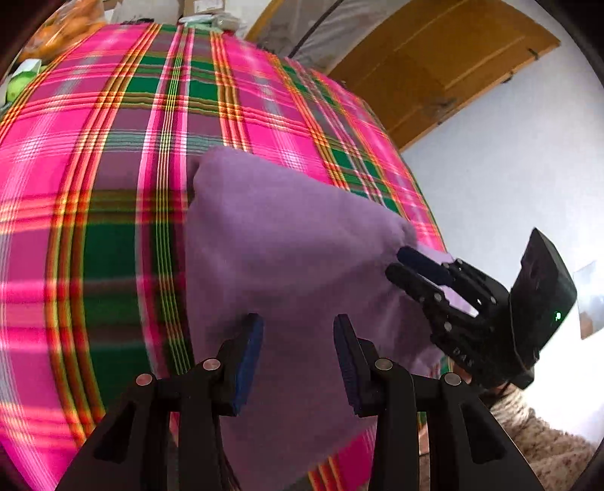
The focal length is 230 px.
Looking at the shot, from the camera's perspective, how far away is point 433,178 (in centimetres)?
117.3

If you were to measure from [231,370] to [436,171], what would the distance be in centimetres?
147.3

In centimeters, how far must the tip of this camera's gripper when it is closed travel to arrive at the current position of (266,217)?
6.3

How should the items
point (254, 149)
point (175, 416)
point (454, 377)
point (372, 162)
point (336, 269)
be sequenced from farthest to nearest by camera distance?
point (372, 162) → point (254, 149) → point (336, 269) → point (175, 416) → point (454, 377)

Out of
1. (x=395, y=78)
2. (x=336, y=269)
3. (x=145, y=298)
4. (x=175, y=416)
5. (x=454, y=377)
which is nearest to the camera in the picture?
(x=454, y=377)

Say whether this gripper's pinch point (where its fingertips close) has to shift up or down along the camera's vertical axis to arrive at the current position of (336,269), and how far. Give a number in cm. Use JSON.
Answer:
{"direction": "up", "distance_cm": 2.8}

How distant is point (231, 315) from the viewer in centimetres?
11.5

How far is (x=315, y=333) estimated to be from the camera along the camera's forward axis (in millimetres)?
139

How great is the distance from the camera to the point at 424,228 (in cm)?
39.0

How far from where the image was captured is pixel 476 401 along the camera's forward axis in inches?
1.90

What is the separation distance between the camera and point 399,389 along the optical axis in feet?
0.200

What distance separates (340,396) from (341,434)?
1.32 inches

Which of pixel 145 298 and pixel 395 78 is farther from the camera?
pixel 395 78

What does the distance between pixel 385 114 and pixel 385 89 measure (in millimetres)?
194

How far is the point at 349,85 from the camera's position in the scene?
131.0cm

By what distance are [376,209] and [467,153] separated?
128.1 cm

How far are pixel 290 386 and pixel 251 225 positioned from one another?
0.097 meters

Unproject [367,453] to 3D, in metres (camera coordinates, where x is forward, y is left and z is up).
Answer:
(0.149, -0.059, -0.174)

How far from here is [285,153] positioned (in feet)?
0.768

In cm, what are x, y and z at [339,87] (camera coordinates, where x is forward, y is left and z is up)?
(49.7, -10.4, 46.4)

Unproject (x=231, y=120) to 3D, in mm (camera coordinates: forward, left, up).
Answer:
(207, 74, 147)

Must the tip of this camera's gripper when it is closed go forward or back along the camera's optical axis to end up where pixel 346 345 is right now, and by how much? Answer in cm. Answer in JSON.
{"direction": "back", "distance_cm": 4.2}

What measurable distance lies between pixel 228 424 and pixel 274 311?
7.4 cm

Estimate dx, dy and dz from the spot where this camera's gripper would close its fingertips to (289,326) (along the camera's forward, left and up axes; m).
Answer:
(0.002, 0.007, -0.004)

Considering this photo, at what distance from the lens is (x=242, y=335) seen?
0.095 m

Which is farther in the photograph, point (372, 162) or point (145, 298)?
point (372, 162)

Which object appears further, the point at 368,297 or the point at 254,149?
the point at 254,149
